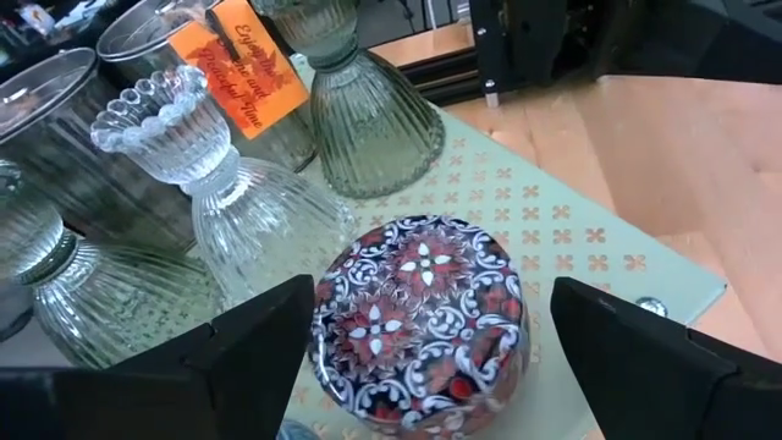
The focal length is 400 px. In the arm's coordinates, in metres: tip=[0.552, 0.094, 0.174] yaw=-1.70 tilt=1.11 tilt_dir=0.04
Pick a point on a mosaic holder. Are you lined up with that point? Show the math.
Mosaic holder: at (420, 320)
Going straight down, the gripper lands at: (431, 293)
Gap right in the image ≈ 0.000 m
Gap up in the image ≈ -0.013 m
Image right, in the arm's axes = (cos(yaw), sin(yaw)) = (cos(-1.70), sin(-1.70)) = (-0.129, -0.992)
Image up, in the arm's axes = (-sin(yaw), cos(yaw)) = (0.992, -0.129)
Move = gap right × image right + gap up × image up = 0.000 × (-0.129, -0.992) + (-0.013) × (0.992, -0.129) = (-0.013, 0.002) m
Goal = tip + move = (0.552, 0.094) + (-0.013, 0.002) = (0.539, 0.096) m
Distance to move = √((-0.013)² + 0.002²) = 0.013 m
Lined up (within 0.02 m)? 0.013 < 0.02, so yes
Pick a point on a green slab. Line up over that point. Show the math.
Green slab: at (556, 226)
Going straight down, the gripper lands at: (431, 293)
Gap right in the image ≈ 0.043 m
Gap up in the image ≈ 0.041 m
Image right, in the arm's axes = (cos(yaw), sin(yaw)) = (cos(-1.70), sin(-1.70)) = (-0.129, -0.992)
Image up, in the arm's axes = (-sin(yaw), cos(yaw)) = (0.992, -0.129)
Move = gap right × image right + gap up × image up = 0.043 × (-0.129, -0.992) + 0.041 × (0.992, -0.129) = (0.035, -0.048) m
Goal = tip + move = (0.552, 0.094) + (0.035, -0.048) = (0.587, 0.046) m
Distance to move = √(0.035² + (-0.048)²) = 0.059 m
Lined up before moving (within 0.02 m)? 0.059 ≥ 0.02, so no
